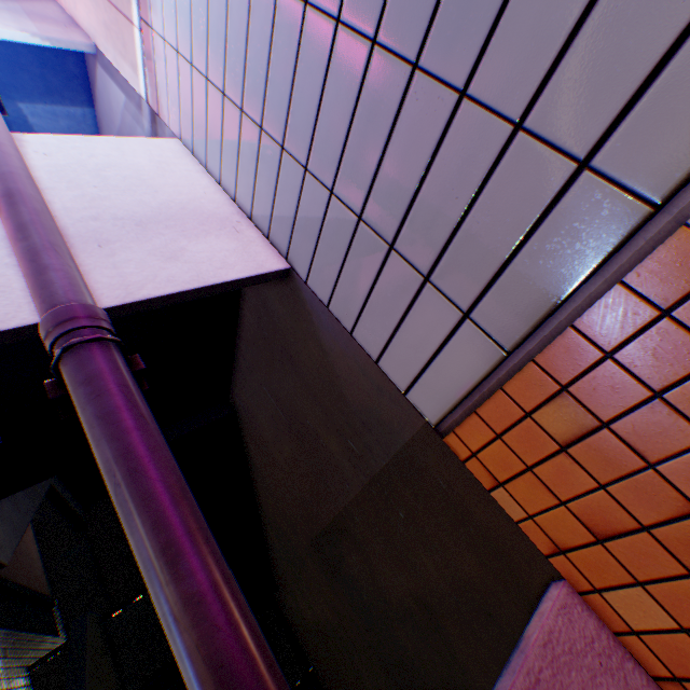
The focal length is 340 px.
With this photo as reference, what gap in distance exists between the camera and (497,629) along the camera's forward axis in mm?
2225

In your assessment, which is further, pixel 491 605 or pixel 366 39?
pixel 491 605

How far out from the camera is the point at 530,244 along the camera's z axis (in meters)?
1.36

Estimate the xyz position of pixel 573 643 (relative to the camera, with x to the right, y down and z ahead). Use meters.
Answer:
(1.02, 1.34, 1.55)

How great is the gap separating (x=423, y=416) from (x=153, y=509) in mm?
1516

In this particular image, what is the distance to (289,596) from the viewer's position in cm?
605

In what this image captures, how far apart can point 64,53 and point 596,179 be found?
6.86 m

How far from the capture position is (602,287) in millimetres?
1249

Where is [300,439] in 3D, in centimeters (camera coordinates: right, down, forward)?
(-46, 98, 358)

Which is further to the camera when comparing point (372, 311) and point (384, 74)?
point (372, 311)

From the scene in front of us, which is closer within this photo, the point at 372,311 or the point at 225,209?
the point at 372,311

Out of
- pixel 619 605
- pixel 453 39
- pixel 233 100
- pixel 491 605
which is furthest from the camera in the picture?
pixel 233 100

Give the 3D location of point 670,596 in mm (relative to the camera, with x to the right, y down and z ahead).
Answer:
(1309, 1014, 1390)

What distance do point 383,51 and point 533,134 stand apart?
0.83 metres

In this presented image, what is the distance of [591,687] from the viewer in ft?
4.79

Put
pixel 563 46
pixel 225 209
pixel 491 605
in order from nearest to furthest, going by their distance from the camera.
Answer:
pixel 563 46
pixel 491 605
pixel 225 209

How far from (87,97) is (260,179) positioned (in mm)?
4839

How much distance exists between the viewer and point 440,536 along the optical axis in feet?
7.75

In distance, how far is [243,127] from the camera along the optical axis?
2.57m

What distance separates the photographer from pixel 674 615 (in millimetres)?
1400

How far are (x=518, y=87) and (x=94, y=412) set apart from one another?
186 centimetres

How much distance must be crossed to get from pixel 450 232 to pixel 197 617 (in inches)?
65.6

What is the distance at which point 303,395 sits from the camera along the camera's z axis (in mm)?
3211
